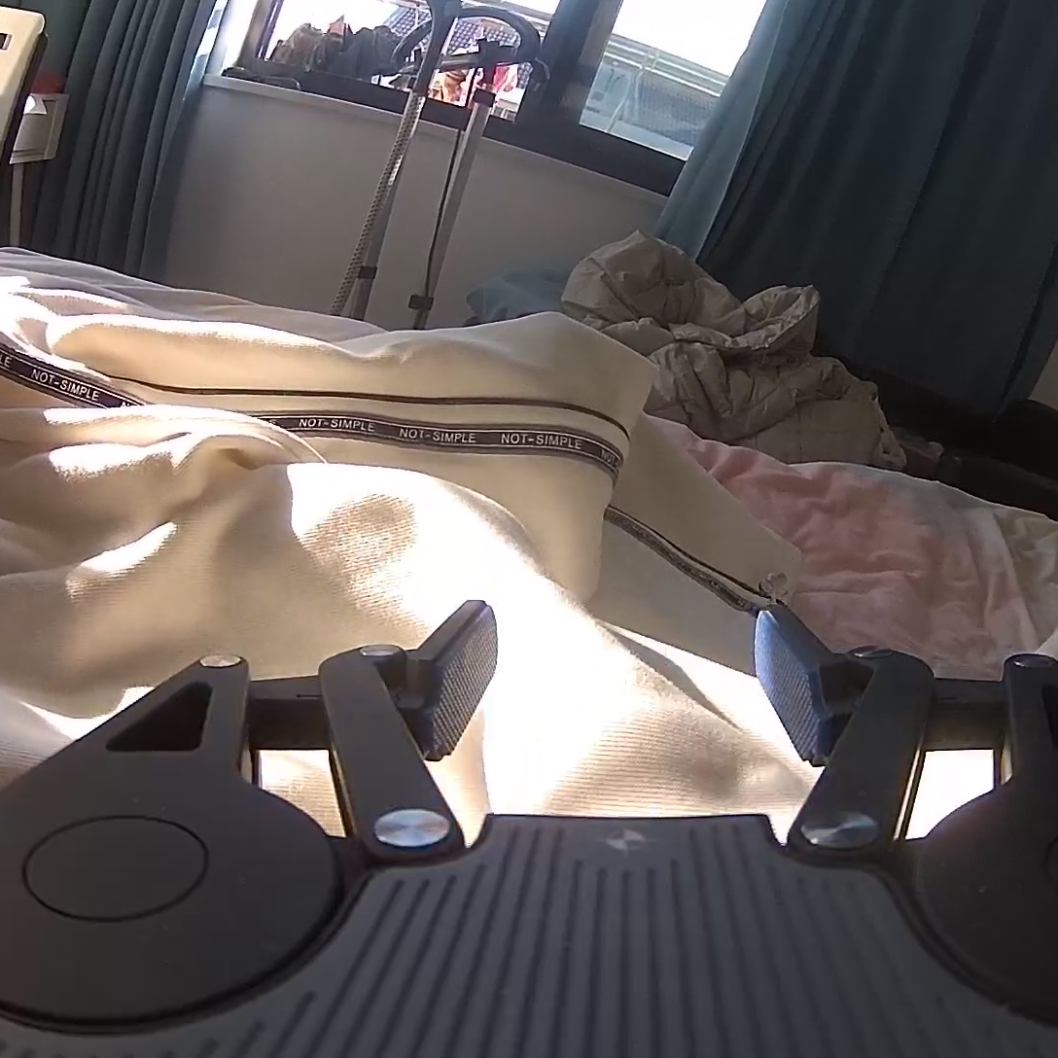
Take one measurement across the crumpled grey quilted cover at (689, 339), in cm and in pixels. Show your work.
True span ≈ 66.9 cm
Edge pixels: (560, 298), (878, 401)
Span in pixels = √((878 − 560)² + (401 − 298)²) = 334 px
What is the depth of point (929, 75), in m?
1.55
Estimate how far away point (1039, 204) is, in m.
1.72
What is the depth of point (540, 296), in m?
1.45
